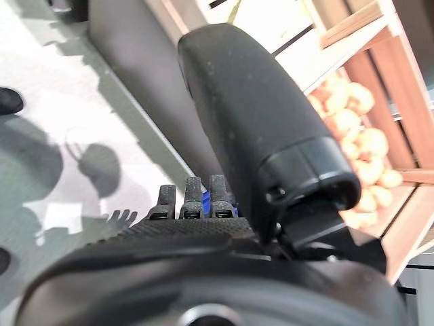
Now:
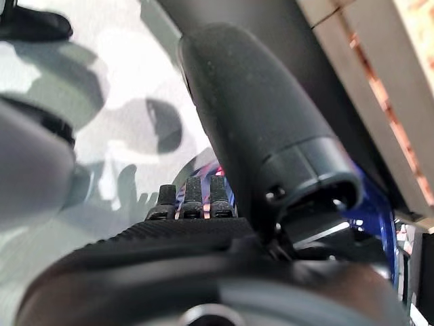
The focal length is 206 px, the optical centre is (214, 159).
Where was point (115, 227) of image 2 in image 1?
hidden
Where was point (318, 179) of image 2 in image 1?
on the gripper
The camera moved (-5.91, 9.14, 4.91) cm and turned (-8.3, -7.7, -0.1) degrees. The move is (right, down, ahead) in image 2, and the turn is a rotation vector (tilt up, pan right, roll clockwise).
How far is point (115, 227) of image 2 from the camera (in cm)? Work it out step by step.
In image 1: hidden, so can't triangulate
Depth by eye ≈ 47.4 cm
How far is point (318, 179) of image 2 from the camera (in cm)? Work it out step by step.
In image 1: it moves with the camera, so can't triangulate
Depth by eye ≈ 5.2 cm
